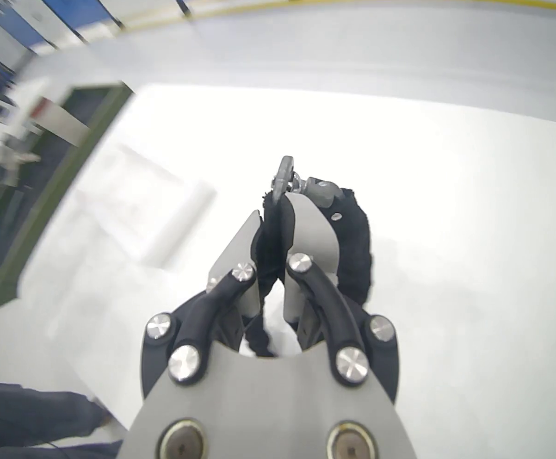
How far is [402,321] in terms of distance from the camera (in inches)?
9.70

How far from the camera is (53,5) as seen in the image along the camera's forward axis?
2328 millimetres

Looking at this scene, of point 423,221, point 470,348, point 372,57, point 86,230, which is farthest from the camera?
point 372,57

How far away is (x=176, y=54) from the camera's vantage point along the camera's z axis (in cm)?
198.1

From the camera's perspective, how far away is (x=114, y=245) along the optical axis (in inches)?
15.56

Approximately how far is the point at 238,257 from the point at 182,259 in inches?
11.25

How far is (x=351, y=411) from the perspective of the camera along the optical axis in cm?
5.1

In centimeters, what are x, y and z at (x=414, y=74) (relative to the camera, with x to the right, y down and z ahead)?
(80.3, -90.0, 120.6)

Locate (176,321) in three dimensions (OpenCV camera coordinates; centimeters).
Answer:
(-3.4, 3.1, 7.4)

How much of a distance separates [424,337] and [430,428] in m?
0.085

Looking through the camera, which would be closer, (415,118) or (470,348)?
(470,348)

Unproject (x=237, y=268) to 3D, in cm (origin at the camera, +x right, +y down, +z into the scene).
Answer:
(-1.5, 1.5, 8.8)

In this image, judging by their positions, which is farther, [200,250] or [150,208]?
[150,208]

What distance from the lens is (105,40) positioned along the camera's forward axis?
2634mm

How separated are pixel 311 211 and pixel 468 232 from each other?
25.3cm

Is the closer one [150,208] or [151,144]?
[150,208]

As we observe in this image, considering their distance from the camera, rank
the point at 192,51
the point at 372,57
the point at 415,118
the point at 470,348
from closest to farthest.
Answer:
1. the point at 470,348
2. the point at 415,118
3. the point at 372,57
4. the point at 192,51

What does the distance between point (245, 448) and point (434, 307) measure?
0.873 feet

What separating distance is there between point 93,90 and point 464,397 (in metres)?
1.155

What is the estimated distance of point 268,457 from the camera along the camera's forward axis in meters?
0.045

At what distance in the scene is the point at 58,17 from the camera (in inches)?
98.46

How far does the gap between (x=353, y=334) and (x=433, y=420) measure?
0.254 m

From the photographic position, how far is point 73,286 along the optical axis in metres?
0.394
